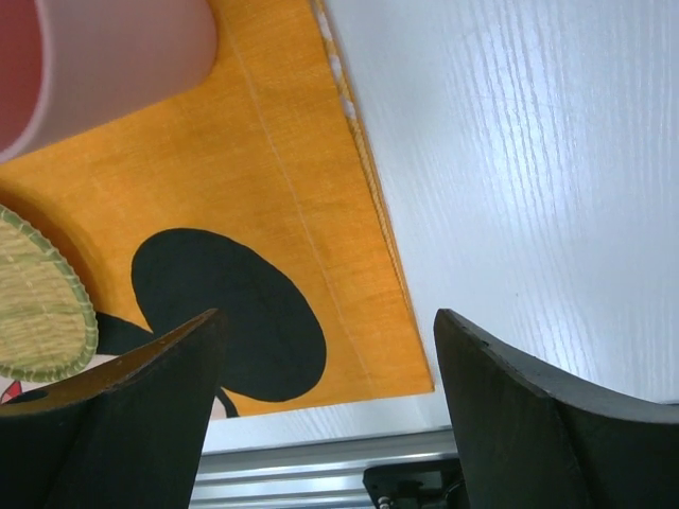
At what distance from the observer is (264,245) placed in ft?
0.896

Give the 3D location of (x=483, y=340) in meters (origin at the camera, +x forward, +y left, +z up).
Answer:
(0.111, -0.039, -0.022)

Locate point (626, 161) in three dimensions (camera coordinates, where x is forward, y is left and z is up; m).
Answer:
(0.217, -0.152, 0.051)

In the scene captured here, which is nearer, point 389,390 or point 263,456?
point 389,390

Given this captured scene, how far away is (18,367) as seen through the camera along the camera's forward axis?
35.6cm

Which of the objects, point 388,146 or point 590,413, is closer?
point 590,413

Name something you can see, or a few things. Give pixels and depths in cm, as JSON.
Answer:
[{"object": "cup", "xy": [107, 54], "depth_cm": 12.6}]

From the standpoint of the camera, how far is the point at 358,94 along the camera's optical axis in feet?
0.728

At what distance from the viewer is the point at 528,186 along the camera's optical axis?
231mm

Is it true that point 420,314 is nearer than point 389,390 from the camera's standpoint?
Yes

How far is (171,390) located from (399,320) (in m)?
0.203

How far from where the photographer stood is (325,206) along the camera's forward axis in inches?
9.97

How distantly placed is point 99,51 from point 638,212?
263mm

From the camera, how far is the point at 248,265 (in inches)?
11.16

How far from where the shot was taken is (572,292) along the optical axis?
0.258 metres

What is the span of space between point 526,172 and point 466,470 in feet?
0.554

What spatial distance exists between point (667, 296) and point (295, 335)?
0.792 ft

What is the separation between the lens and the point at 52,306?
1.062 feet
